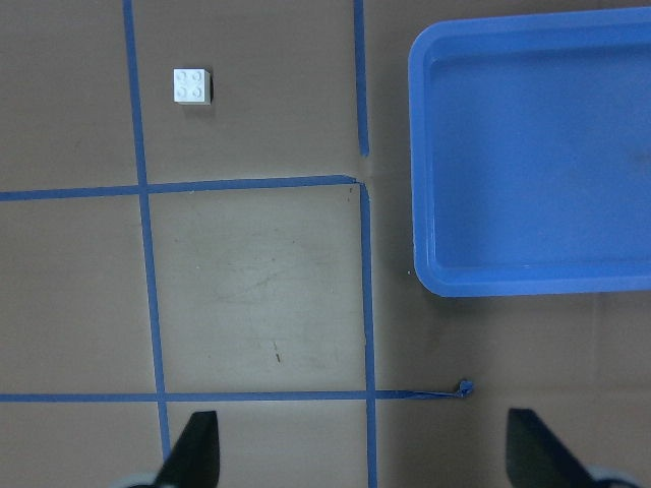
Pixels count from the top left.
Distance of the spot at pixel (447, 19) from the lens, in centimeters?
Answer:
47.1 centimeters
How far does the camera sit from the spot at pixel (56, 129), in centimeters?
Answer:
51.2 centimeters
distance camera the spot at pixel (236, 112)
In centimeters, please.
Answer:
49.7 centimeters
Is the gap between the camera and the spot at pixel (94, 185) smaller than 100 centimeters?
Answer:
Yes
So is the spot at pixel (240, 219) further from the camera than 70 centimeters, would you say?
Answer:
No
